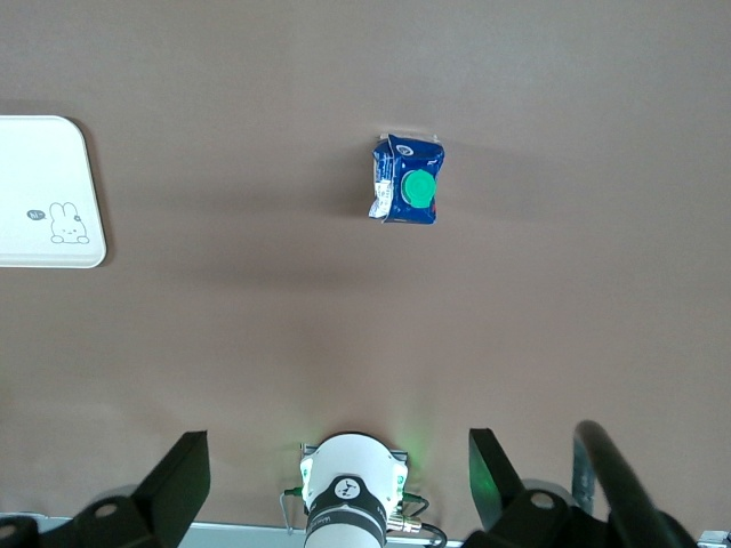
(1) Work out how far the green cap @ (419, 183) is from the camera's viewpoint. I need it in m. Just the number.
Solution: 0.409
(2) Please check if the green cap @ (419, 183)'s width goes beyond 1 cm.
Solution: yes
